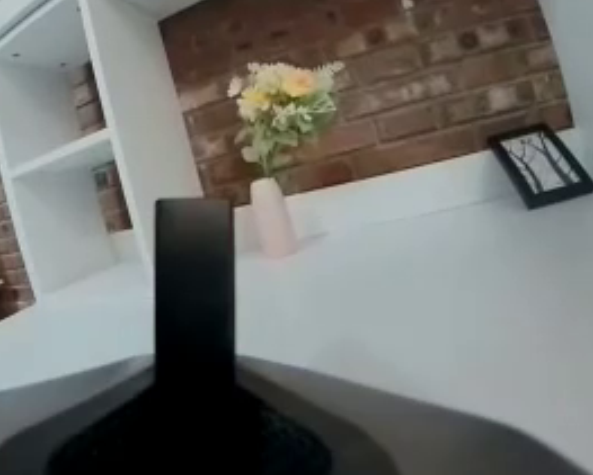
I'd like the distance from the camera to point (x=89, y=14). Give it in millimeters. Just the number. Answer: 350
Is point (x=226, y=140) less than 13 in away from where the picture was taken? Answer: no
